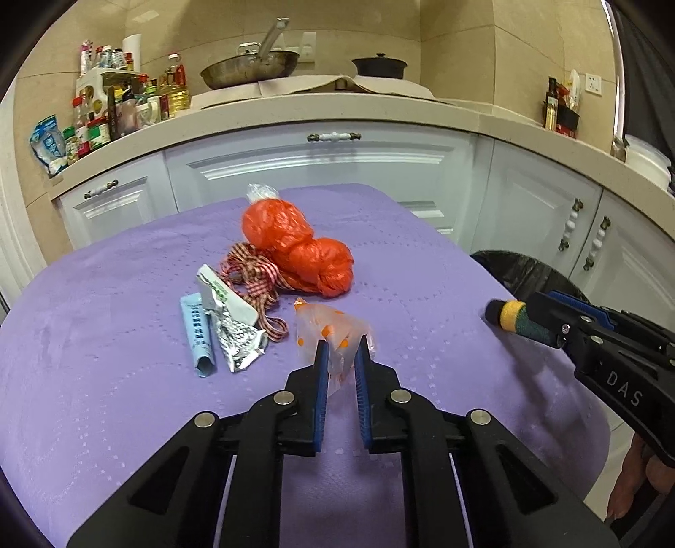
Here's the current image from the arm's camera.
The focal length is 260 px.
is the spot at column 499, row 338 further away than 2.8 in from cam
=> yes
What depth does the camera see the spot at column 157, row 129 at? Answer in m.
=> ~0.379 m
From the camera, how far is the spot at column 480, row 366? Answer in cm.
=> ~15.1 cm
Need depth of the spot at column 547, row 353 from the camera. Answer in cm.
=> ~15.2 cm
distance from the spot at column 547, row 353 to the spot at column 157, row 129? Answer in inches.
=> ~28.3 in
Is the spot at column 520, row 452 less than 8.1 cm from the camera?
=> yes
